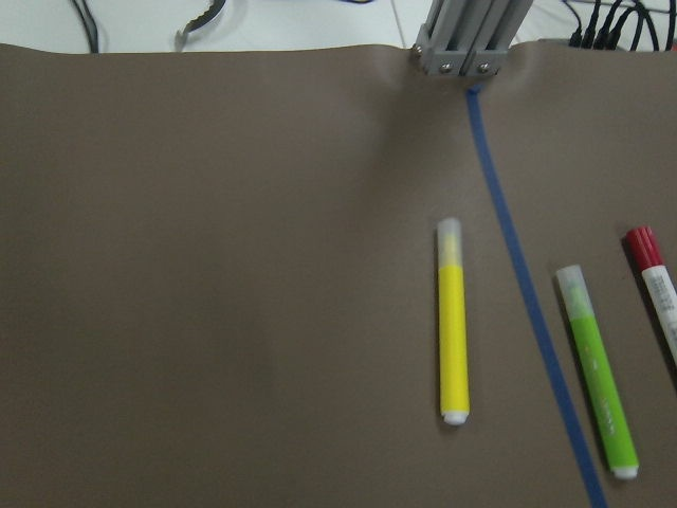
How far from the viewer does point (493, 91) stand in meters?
0.399

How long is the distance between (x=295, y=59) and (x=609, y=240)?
0.920ft

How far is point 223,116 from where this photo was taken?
14.88 inches

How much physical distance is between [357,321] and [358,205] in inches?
3.38

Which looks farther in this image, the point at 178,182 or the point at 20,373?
the point at 178,182

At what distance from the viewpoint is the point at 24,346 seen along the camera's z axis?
0.317 meters

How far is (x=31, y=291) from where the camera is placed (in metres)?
0.329

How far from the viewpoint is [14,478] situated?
294 millimetres

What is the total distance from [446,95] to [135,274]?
0.897 feet

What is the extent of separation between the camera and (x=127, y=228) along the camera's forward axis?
346mm

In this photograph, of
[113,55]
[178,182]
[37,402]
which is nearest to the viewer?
[37,402]

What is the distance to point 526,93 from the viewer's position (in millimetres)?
401

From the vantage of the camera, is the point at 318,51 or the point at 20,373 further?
the point at 318,51

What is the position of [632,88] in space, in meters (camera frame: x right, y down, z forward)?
(0.246, -0.141, 0.410)

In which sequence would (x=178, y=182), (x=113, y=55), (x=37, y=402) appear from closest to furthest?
1. (x=37, y=402)
2. (x=178, y=182)
3. (x=113, y=55)

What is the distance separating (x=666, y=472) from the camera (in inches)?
12.35

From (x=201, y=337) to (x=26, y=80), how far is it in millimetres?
247

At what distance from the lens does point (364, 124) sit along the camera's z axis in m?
0.383

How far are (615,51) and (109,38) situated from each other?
464 mm

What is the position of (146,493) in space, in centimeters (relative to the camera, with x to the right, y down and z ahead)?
(-11.6, 14.3, 29.5)

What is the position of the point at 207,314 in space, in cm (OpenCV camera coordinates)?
(-8.8, 4.0, 33.1)

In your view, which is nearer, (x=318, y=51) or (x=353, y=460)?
(x=353, y=460)

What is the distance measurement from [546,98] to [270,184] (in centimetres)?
23.6
